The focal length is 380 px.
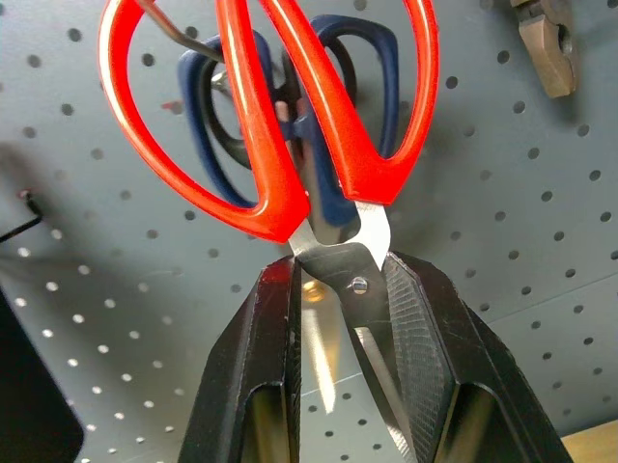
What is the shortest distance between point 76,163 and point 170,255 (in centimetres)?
6.3

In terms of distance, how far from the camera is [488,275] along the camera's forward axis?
8.27 inches

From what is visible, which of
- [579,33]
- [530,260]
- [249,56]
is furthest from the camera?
[530,260]

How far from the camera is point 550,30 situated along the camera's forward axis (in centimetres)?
14.7

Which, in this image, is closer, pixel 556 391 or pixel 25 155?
pixel 25 155

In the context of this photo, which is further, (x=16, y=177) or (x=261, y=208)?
(x=16, y=177)

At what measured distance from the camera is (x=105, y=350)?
22.7 cm

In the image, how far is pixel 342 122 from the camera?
0.08 meters

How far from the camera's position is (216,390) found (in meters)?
0.06

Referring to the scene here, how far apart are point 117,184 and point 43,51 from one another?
64 millimetres

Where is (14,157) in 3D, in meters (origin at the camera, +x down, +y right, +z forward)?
(-0.037, -0.141, 0.182)

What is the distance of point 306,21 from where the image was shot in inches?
3.22

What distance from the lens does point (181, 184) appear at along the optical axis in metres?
0.10

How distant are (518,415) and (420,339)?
0.02m

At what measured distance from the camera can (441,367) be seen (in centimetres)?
6.3

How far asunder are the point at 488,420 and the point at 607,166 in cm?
18.6

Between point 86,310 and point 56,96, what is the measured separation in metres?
0.12

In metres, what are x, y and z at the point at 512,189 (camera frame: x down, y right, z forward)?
(-0.023, 0.104, 0.190)

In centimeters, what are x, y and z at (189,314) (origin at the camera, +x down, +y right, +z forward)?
(4.6, -6.6, 21.5)

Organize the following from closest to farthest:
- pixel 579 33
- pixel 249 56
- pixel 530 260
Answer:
pixel 249 56
pixel 579 33
pixel 530 260

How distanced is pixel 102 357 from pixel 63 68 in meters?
0.16

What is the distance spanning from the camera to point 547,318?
0.727 ft

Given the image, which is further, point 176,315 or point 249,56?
point 176,315
